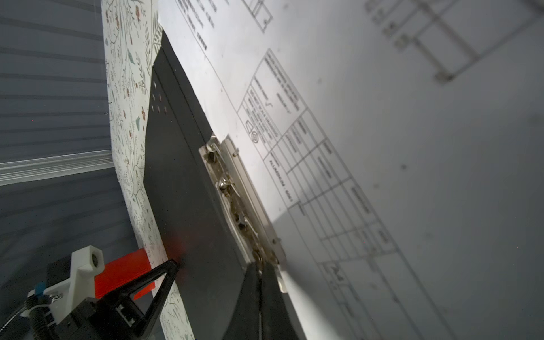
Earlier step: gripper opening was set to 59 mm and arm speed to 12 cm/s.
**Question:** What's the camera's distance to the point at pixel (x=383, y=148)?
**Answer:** 57 millimetres

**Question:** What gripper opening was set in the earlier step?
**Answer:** The gripper opening was set to 59 mm.

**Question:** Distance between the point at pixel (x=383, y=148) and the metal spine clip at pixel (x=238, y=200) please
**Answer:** 80 millimetres

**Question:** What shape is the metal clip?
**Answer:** It is a long, narrow strip.

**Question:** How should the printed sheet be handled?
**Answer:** Gently, without creasing or tearing it.

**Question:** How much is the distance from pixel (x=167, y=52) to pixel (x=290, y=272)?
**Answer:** 176 millimetres

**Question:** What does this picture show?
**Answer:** It is a tilted close view of a dark board with a metal clip beside a large white sheet of printed diagrams and tables, with a patterned surface and some equipment off to the left.

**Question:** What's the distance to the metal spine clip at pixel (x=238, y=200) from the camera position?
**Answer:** 114 millimetres

